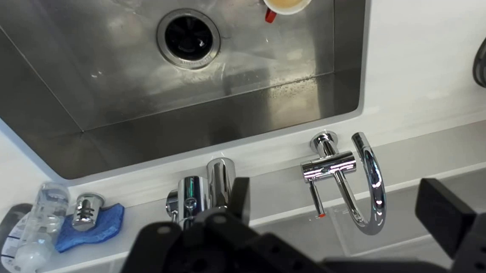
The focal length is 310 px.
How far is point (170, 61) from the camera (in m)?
0.615
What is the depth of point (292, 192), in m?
0.597
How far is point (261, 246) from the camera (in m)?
0.092
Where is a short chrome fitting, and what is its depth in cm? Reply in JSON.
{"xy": [87, 212], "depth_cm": 55.5}
